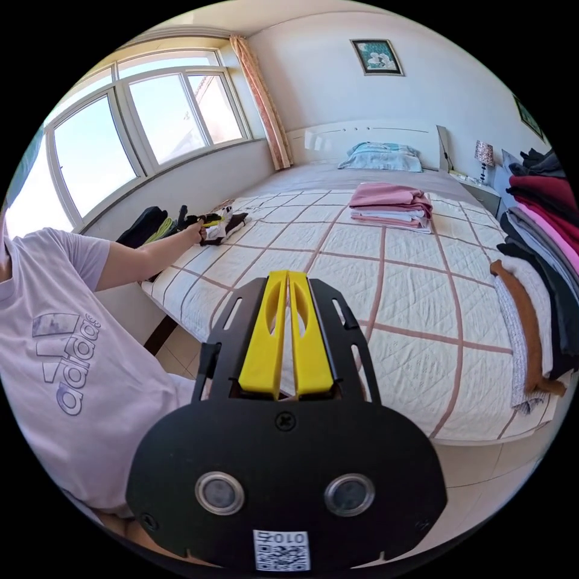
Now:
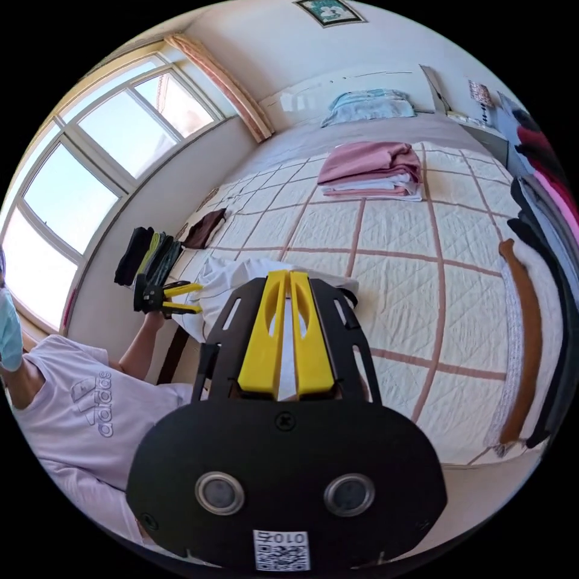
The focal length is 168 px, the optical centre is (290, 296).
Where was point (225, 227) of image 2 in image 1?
[245, 230]
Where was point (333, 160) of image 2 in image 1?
[362, 191]
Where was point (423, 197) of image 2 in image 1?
[431, 231]
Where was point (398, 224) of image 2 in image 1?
[415, 246]
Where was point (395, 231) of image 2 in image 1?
[413, 251]
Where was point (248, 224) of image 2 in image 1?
[273, 230]
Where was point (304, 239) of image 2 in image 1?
[335, 247]
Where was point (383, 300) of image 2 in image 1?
[413, 295]
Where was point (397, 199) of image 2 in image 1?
[411, 230]
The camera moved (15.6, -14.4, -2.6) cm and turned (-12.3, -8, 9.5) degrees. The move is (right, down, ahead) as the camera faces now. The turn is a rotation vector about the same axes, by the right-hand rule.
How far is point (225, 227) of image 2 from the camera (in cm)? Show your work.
Same point in image 1: (245, 230)
Lens distortion: too large to triangulate
Depth ≈ 88.0 cm
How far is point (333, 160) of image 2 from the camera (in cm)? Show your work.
Same point in image 1: (362, 191)
Lens distortion: too large to triangulate
Depth ≈ 50.2 cm
